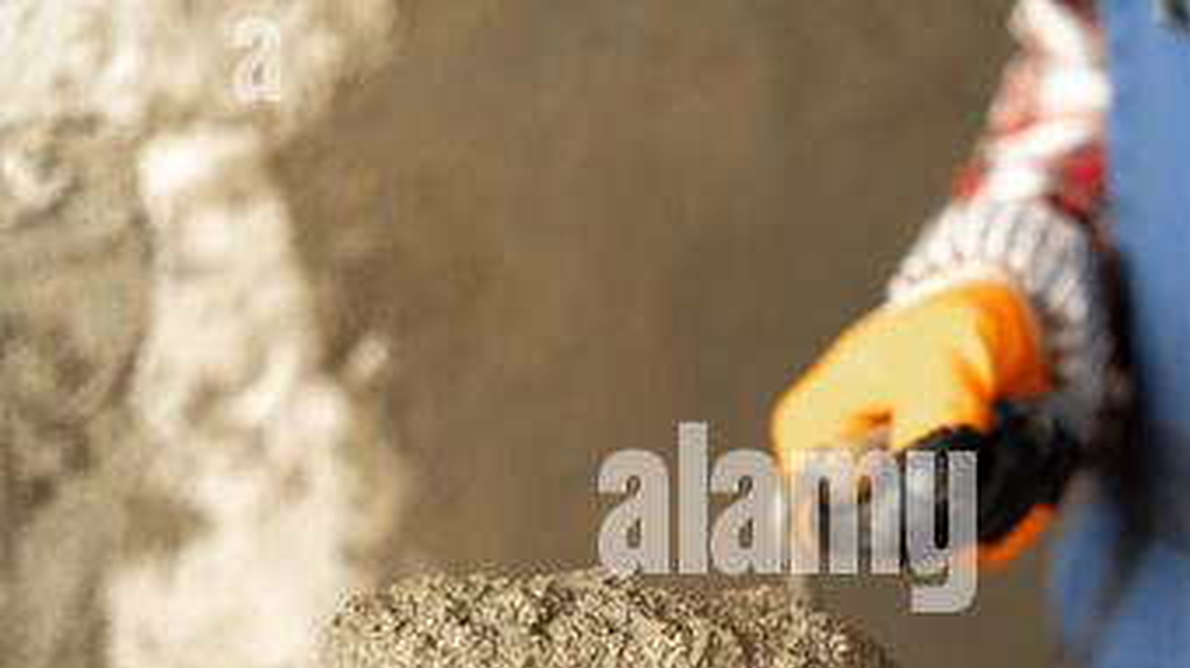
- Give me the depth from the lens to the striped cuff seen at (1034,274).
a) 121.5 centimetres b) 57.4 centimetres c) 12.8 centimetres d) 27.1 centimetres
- a
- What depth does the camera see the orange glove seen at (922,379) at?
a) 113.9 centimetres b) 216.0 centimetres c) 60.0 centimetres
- a
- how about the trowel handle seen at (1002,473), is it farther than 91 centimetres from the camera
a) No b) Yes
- b
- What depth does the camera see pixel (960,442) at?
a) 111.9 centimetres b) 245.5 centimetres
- a
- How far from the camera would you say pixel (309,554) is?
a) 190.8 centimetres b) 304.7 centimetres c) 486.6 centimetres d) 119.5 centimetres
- d
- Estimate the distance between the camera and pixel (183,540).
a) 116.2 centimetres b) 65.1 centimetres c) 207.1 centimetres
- a
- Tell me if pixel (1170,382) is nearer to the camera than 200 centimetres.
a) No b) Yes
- b
